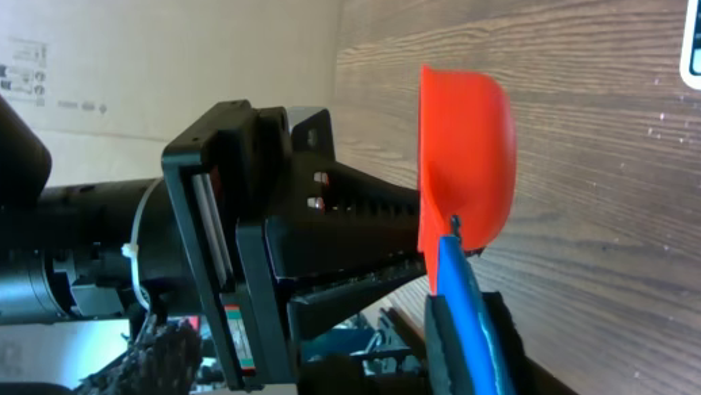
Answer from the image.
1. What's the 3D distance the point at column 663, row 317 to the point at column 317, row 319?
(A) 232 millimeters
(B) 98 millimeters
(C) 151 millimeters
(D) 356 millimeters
A
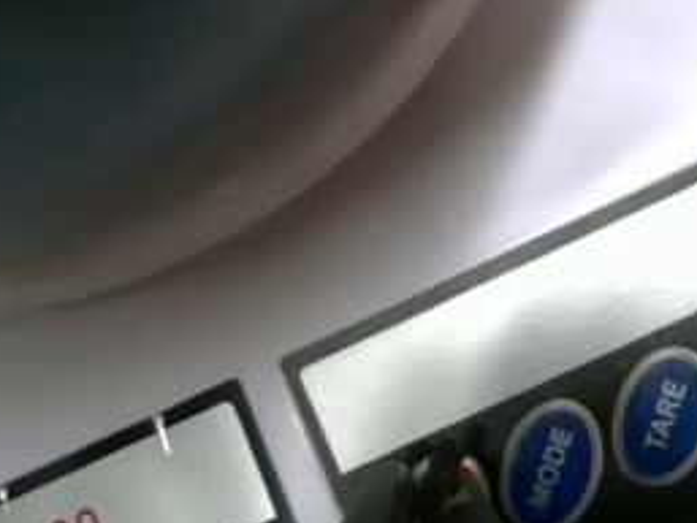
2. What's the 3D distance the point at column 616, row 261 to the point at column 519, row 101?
23 millimeters.
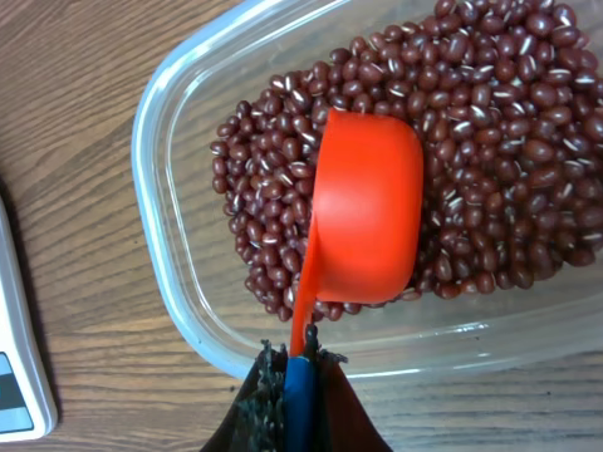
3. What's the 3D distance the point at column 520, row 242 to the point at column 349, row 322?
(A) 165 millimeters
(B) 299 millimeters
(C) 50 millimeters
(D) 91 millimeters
D
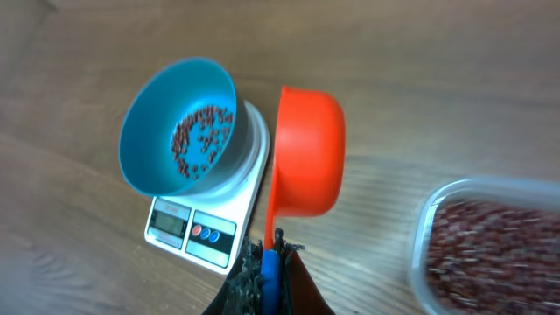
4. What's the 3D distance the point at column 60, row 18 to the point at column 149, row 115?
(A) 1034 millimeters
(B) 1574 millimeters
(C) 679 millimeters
C
